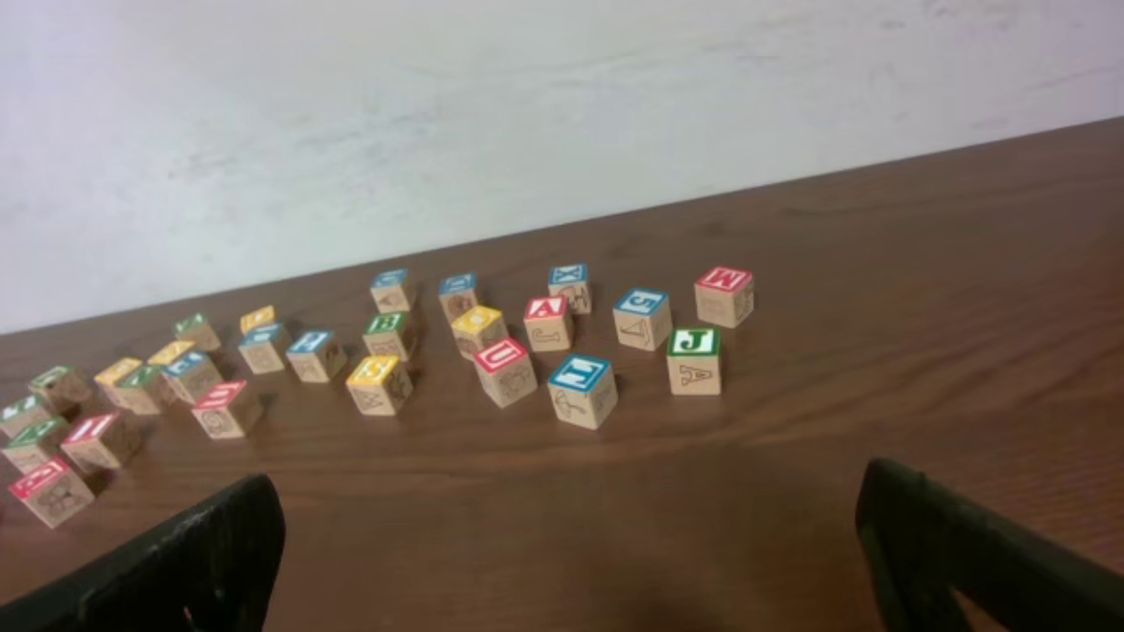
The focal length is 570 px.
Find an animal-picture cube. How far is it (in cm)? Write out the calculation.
Pixel: (583, 383)
Opposite edges: (548, 386), (617, 397)
Apparent span = sqrt((617 - 548)^2 + (397 - 386)^2) = 70 px
Physical span ≈ 4.4 cm
Depth = focal length * physical span / apparent span = 570 * 4.4 / 70 = 35.8 cm
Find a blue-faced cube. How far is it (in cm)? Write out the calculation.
Pixel: (267, 341)
Opposite edges: (260, 326), (271, 371)
Apparent span = sqrt((271 - 260)^2 + (371 - 326)^2) = 46 px
Physical span ≈ 3.9 cm
Depth = focal length * physical span / apparent span = 570 * 3.9 / 46 = 48.3 cm
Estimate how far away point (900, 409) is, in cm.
30.8
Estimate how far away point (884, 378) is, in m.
0.33
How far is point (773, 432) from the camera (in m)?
0.32
